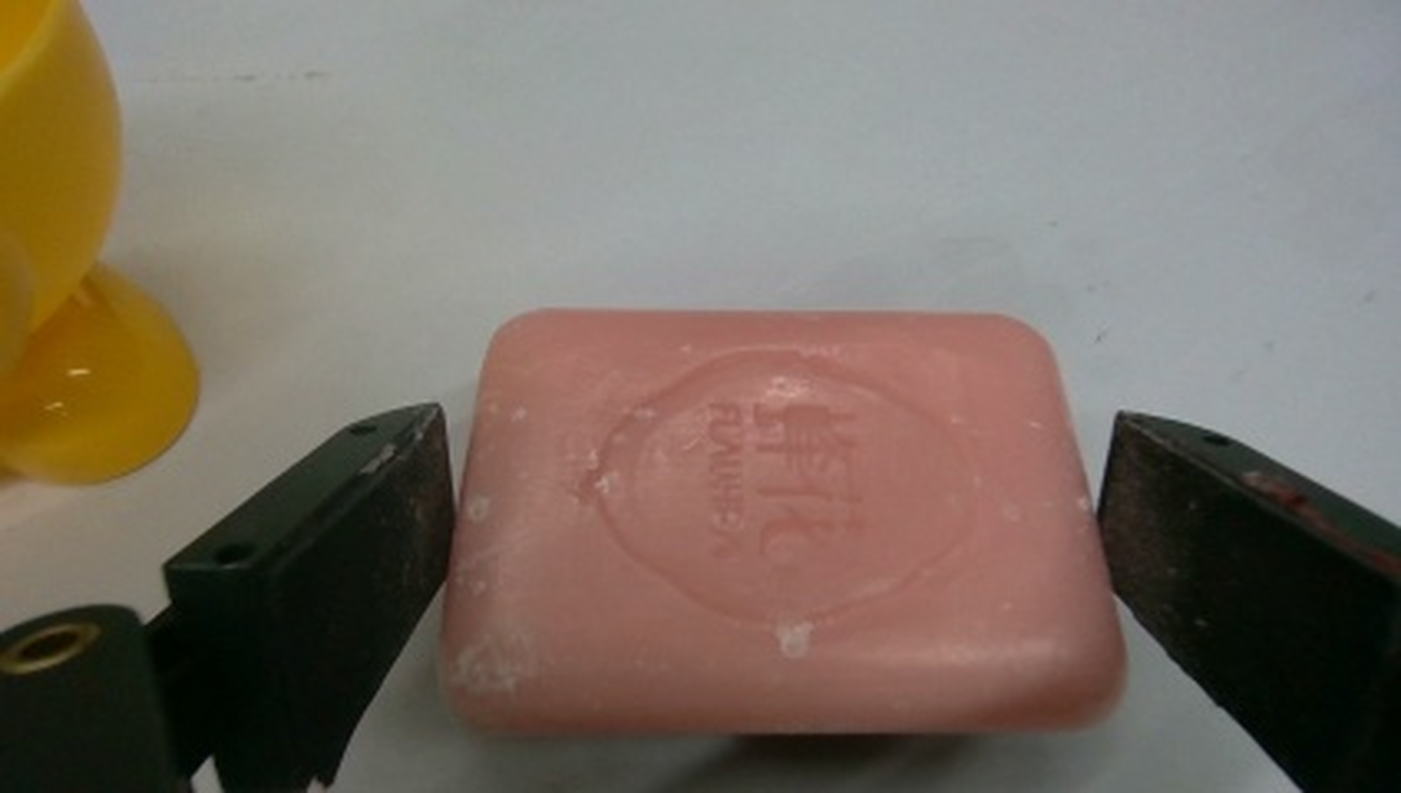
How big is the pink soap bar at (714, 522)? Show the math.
Physical size ~ 6.8 cm
Edge pixels: (460, 522), (1092, 522)
Apparent size = 1092 - 460 = 632 px
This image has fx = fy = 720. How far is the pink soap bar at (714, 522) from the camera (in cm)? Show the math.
Depth = focal length * physical size / apparent size = 720 * 6.8 / 632 = 7.7 cm
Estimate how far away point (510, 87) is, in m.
0.155
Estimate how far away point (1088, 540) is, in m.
0.077
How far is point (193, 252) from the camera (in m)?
0.132
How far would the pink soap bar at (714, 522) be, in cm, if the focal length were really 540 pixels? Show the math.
Depth = focal length * physical size / apparent size = 540 * 6.8 / 632 = 5.8 cm
